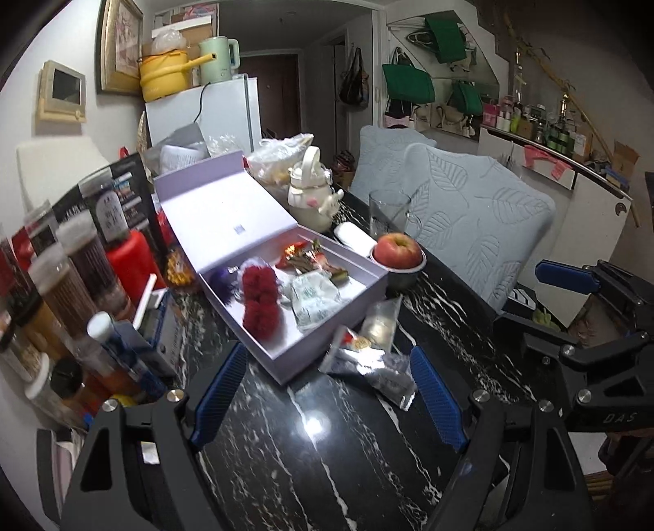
Q: Is the gap between the camera and the open lavender box at (294, 360) smaller than 10 centimetres?
A: no
Q: Which is closer to where the photo was taken from, the spot at (195, 229) or the spot at (138, 332)?
A: the spot at (138, 332)
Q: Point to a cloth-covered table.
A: There isn't a cloth-covered table in this view.
Q: Give a pixel on the cream kettle, and its distance along the optical axis in centimetres.
A: (312, 191), 49 centimetres
